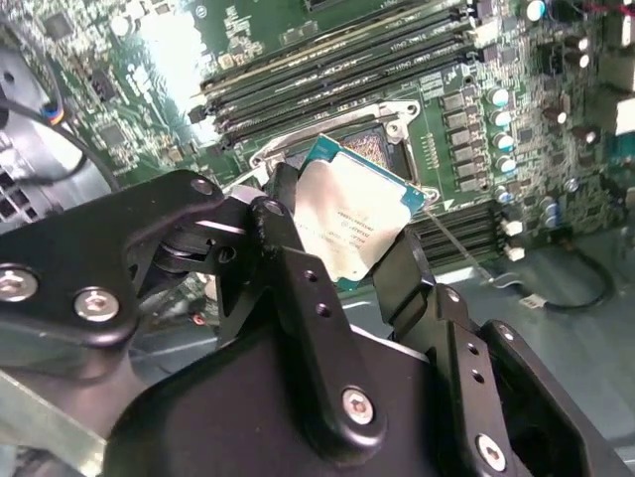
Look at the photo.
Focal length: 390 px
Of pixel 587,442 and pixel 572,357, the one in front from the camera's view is pixel 587,442.
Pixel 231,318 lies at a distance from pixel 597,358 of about 193 mm.
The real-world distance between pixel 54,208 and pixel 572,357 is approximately 341 mm.
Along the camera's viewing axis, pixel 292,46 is 205 mm out.
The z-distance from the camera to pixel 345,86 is 215 mm.
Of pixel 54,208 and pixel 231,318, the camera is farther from pixel 54,208.
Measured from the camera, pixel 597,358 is 196 mm away.
